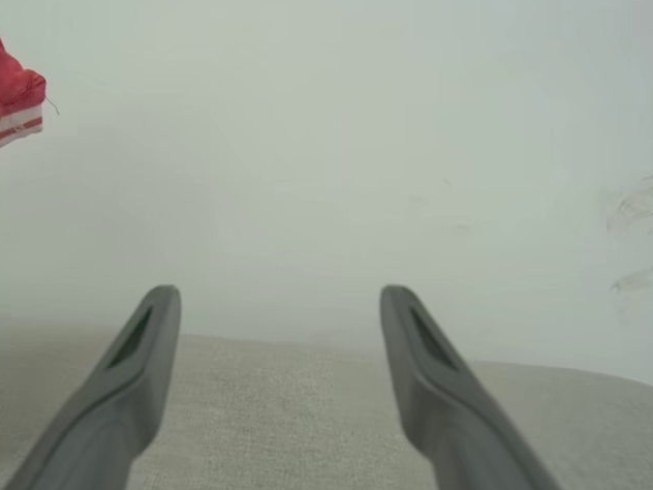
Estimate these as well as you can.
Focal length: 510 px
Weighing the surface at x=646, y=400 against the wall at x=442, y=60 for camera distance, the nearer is the surface at x=646, y=400.
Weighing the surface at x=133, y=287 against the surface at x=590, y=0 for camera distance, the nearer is the surface at x=590, y=0.
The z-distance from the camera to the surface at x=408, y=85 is 54 cm.
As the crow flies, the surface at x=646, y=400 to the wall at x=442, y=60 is 36 cm.
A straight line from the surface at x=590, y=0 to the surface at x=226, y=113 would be 37 cm long.
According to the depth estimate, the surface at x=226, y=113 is 55 cm from the camera.
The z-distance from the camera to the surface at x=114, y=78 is 53 cm.
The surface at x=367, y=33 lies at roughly 52 cm from the camera.
